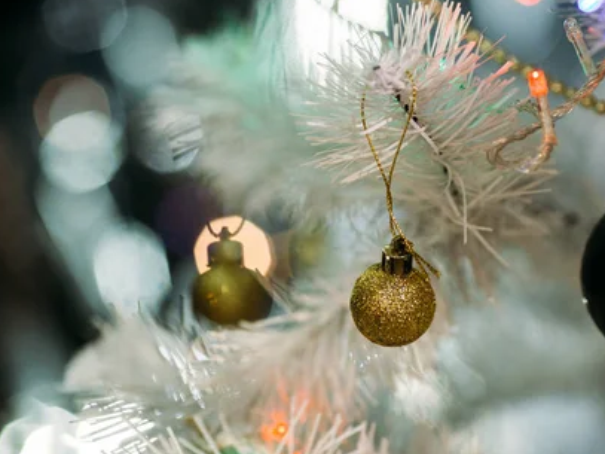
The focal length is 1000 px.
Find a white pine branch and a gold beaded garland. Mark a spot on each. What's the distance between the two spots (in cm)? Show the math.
White pine branch: at (433, 134), depth ≈ 36.5 cm
Gold beaded garland: at (555, 84), depth ≈ 39.6 cm
Offset in the image plane ≈ 5.7 cm
Depth offset = 39.6 - 36.5 = 3.1 cm
Distance = √(offset in the image plane² + depth offset²) = √(5.7² + 3.1²) = 6.5 cm
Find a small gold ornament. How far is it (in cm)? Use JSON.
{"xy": [396, 277], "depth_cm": 36.2}
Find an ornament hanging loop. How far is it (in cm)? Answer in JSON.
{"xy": [388, 186], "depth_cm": 35.5}
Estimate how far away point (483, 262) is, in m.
0.420
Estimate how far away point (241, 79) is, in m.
0.502
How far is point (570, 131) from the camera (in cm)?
48.4
